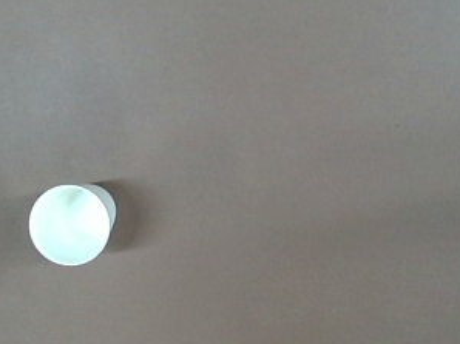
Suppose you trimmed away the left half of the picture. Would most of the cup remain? no
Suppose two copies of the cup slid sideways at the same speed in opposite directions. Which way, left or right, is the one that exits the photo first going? left
